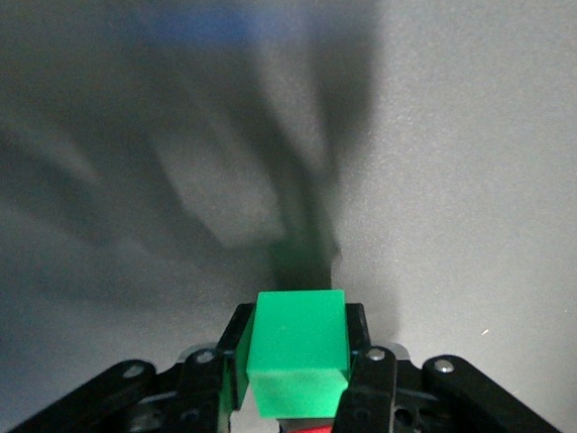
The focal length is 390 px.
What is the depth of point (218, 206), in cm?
13.1
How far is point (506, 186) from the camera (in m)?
0.14
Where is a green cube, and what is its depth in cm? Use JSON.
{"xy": [299, 354], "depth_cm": 12.4}
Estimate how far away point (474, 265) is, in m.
0.17
